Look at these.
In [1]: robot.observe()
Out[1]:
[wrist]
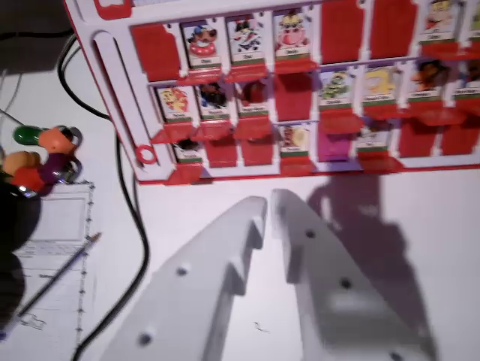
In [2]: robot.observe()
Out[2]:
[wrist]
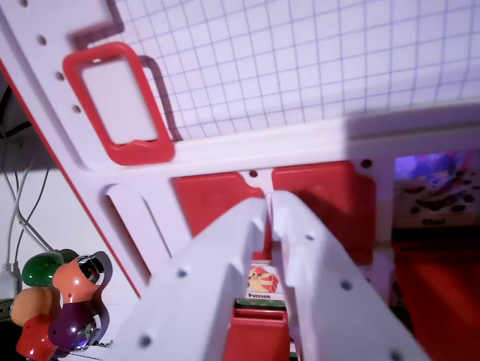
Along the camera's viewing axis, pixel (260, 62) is 65 mm out.
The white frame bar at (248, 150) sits 73 mm from the camera.
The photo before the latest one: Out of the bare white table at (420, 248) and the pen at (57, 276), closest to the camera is the bare white table.
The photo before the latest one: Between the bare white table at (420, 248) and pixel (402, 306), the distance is 47 mm.
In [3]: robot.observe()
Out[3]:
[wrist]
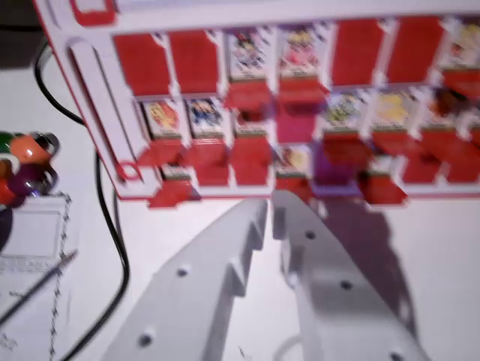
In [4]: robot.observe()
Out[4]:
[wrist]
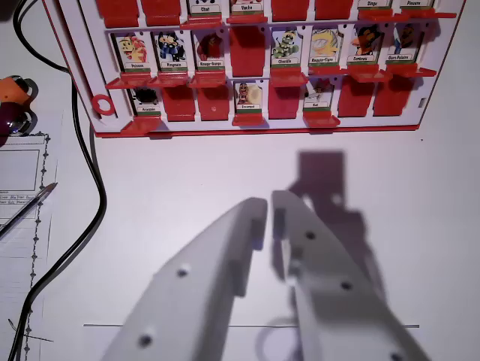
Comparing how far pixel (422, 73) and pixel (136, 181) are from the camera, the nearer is pixel (422, 73).
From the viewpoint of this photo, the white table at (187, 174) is 248 mm away.
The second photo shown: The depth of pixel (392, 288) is 89 mm.
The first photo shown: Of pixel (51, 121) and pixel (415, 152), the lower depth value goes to pixel (415, 152).
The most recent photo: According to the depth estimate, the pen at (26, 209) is 250 mm from the camera.
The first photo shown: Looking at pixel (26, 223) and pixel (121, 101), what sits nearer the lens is pixel (121, 101).
